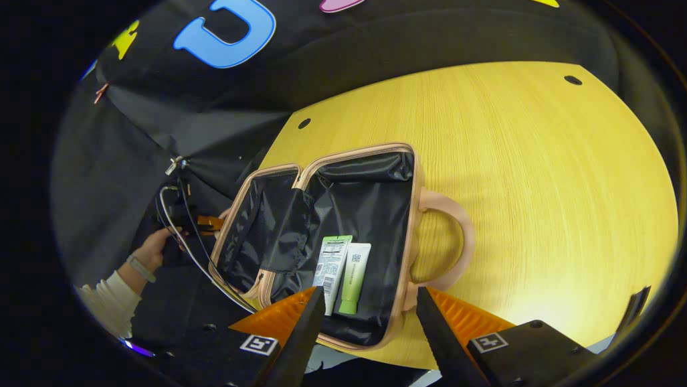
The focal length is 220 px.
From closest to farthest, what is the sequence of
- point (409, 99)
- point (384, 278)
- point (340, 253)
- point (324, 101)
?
point (384, 278) → point (340, 253) → point (409, 99) → point (324, 101)

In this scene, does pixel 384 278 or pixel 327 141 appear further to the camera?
pixel 327 141

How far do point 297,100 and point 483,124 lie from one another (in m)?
0.637

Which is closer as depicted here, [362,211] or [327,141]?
[362,211]

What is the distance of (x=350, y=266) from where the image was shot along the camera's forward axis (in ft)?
0.935

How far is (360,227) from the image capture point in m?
0.326

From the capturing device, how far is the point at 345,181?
15.58 inches

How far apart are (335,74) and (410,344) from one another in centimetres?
76.4

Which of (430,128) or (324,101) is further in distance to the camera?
(324,101)

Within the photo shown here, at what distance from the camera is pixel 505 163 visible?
271mm

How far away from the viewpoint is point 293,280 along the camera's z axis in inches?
12.56

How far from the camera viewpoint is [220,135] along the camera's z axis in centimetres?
76.3

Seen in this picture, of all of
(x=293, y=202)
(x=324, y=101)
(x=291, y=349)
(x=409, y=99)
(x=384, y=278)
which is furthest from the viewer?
(x=324, y=101)

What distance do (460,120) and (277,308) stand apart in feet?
1.491

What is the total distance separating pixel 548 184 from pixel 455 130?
0.698 ft

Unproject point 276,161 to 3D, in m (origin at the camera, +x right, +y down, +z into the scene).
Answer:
(-0.221, -0.121, 0.674)

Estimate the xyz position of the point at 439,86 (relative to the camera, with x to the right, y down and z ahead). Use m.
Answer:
(0.248, -0.329, 0.462)

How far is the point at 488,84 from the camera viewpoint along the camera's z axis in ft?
1.248

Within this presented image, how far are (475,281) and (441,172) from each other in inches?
8.08

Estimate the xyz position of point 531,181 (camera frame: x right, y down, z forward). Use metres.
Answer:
(0.282, -0.024, 0.231)

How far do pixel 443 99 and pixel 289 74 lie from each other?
1.564ft

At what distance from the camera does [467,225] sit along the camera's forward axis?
0.220 m

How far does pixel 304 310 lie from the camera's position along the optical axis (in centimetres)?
11.0
